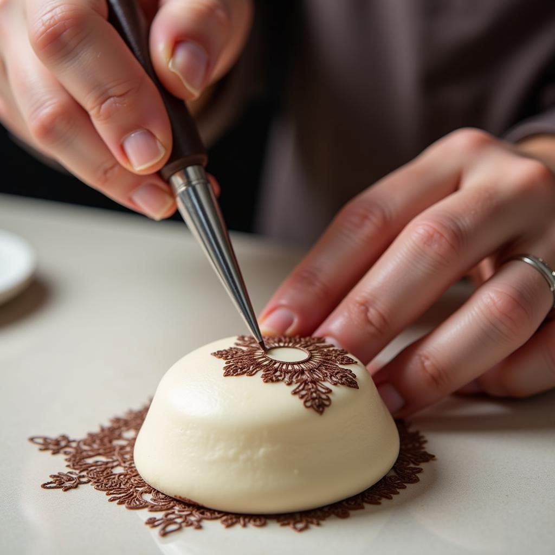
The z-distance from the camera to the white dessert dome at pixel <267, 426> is 12 inches.
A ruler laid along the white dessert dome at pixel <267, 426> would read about 3 inches.
